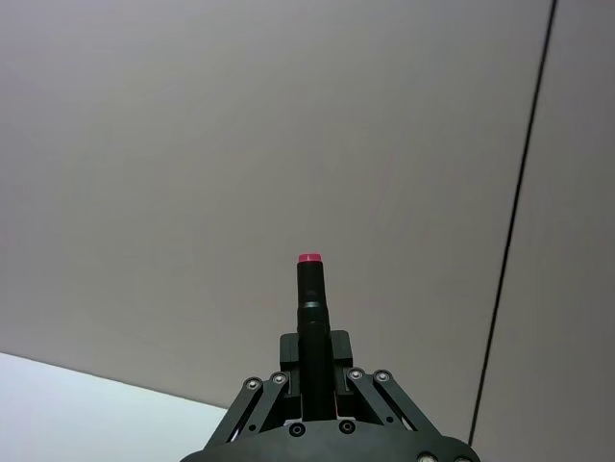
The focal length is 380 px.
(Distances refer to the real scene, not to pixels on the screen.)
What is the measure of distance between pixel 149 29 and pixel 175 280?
0.297m

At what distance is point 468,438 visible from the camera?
0.425 m

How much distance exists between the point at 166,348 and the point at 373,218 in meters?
0.336

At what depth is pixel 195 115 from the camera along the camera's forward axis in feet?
1.404

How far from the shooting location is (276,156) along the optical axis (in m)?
0.413

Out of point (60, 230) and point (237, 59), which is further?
point (60, 230)

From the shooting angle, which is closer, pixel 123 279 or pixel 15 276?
pixel 123 279

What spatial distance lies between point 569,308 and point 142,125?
1.642 feet

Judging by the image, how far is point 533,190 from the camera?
0.350 meters

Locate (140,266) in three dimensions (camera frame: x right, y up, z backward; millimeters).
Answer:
(-217, -45, -497)

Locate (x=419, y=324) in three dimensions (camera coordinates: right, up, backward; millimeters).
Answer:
(124, -101, -411)

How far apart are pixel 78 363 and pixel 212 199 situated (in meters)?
0.352

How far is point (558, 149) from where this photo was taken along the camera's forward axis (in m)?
0.336

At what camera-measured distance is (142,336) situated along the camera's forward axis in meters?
0.523

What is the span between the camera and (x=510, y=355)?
391mm

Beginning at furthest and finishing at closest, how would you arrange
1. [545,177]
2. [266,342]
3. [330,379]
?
[266,342]
[545,177]
[330,379]

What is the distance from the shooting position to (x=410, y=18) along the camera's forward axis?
347 mm

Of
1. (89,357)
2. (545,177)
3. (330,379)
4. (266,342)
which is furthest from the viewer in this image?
(89,357)

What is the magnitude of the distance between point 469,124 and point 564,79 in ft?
0.269

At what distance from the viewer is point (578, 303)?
0.361 m

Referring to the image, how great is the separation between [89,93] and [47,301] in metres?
0.312

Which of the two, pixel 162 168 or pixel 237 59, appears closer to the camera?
pixel 237 59

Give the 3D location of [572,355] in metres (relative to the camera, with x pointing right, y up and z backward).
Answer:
(0.265, -0.123, -0.373)
